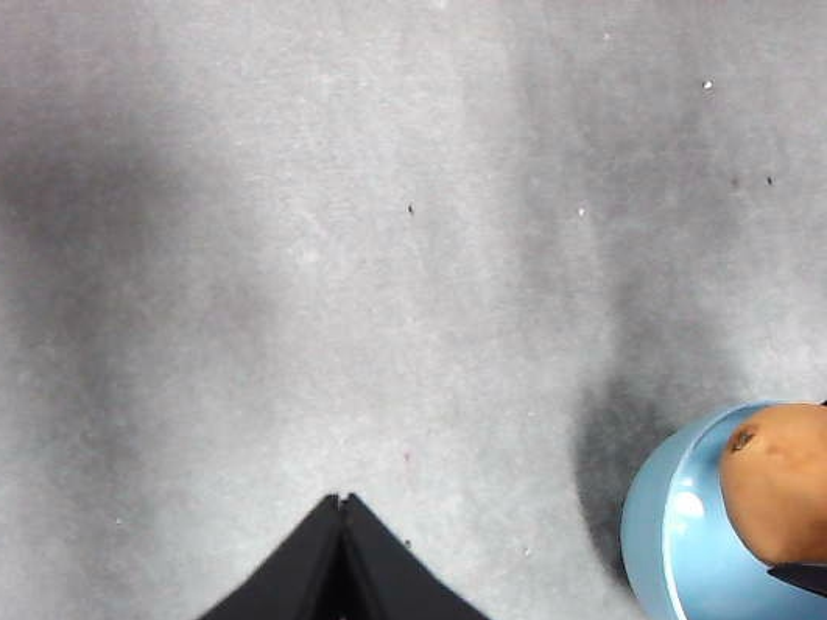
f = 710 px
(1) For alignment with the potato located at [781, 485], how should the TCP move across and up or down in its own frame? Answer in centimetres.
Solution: right 16.0, then down 5.8
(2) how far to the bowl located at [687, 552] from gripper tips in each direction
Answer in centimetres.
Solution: right 16.4, then down 12.6, then forward 18.2
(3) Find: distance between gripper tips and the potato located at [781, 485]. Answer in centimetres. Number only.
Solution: 21.1
